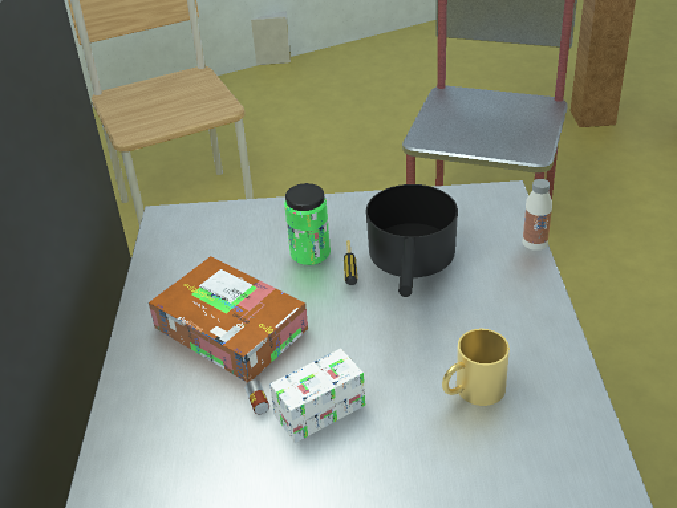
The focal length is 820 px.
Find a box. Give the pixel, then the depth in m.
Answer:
(317, 394), 1.219 m

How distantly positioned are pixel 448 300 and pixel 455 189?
350 millimetres

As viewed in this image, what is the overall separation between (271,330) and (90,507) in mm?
374

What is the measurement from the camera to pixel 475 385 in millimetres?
1256

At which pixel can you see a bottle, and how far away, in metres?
[538, 216], 1.515 metres

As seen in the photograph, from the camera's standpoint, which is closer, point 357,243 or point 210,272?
point 210,272

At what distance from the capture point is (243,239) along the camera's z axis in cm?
164.1

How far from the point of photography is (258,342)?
1.326 m

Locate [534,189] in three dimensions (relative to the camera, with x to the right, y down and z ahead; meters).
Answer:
(0.355, -0.118, 1.496)

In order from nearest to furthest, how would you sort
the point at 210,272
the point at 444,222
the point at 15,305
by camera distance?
1. the point at 15,305
2. the point at 210,272
3. the point at 444,222

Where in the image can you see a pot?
[412,219]

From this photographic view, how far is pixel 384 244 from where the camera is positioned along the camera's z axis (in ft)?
4.910

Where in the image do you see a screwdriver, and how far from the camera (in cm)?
[349, 265], 152.3 cm

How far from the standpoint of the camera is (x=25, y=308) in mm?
1227

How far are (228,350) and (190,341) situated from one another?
0.336 ft

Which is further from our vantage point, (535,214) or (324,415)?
(535,214)

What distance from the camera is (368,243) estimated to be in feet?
5.149

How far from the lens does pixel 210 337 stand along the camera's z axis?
1.341 m

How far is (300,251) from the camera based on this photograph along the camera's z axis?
1.542m

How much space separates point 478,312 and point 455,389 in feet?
0.679

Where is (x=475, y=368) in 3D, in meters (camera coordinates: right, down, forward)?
(0.203, 0.168, 1.234)
